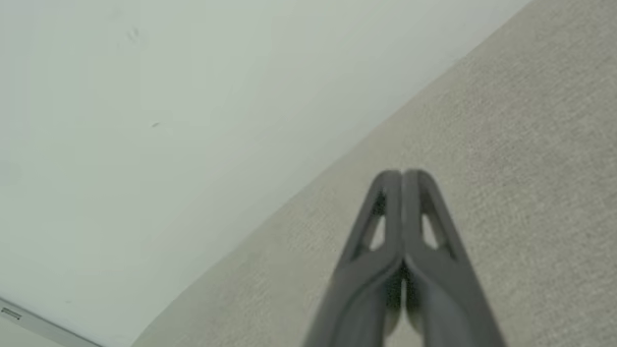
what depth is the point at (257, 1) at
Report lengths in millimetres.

roughly 624 mm

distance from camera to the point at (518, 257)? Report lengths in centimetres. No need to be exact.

roughly 22 cm

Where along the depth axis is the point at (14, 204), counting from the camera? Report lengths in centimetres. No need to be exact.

roughly 94 cm

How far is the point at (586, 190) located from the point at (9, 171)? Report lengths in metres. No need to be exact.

roughly 0.91 m

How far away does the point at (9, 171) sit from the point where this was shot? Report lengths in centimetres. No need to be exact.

roughly 89 cm

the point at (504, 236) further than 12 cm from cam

yes

